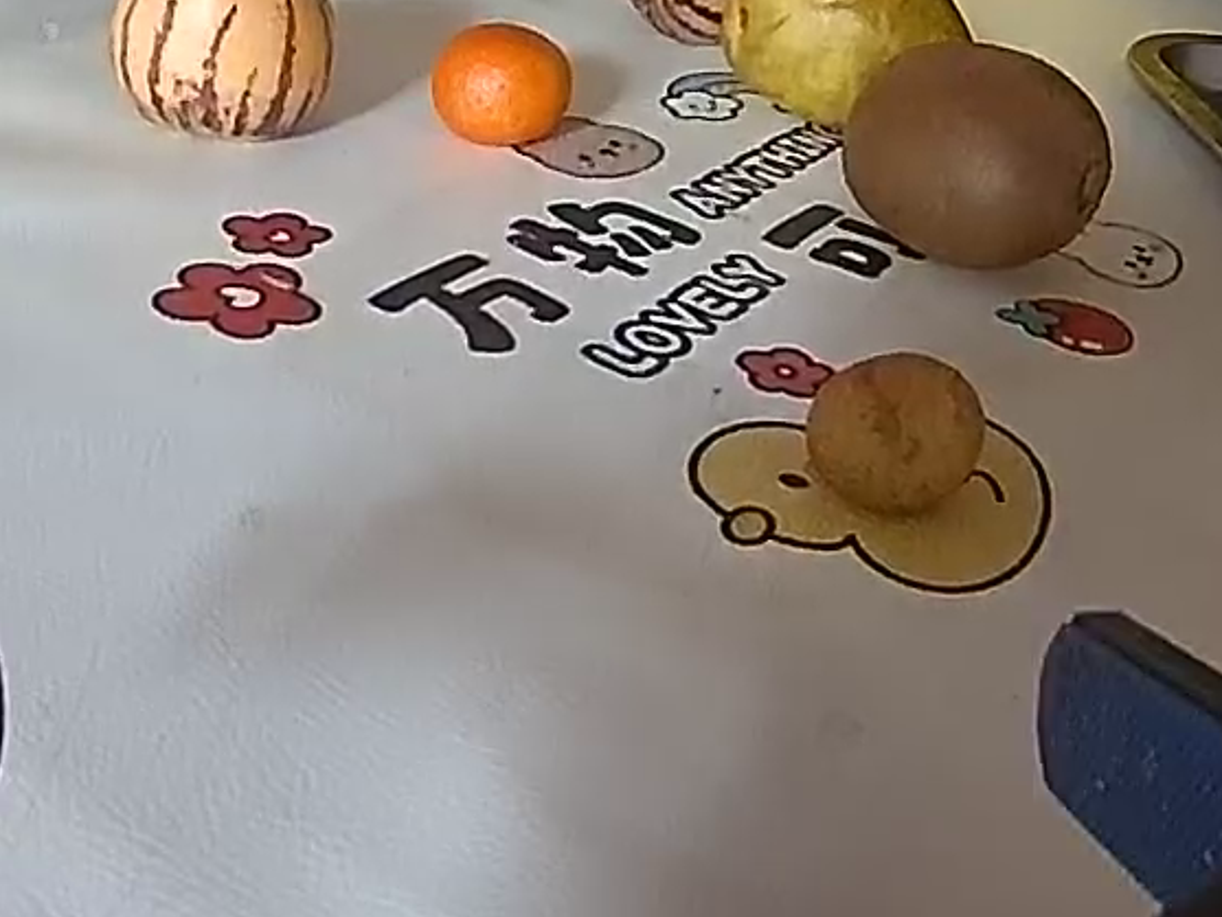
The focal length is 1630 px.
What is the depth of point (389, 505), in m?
0.255
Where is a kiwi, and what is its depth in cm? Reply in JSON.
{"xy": [972, 154], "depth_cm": 34.5}
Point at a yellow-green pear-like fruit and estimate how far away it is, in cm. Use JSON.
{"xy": [836, 23], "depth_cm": 41.2}
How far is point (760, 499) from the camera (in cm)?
26.8
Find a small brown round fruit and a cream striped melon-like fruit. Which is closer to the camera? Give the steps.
Small brown round fruit: pixel (896, 433), depth ≈ 26.0 cm
Cream striped melon-like fruit: pixel (222, 27), depth ≈ 35.7 cm
Comparison: 26.0 < 35.7
Answer: small brown round fruit
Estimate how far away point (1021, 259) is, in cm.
35.5
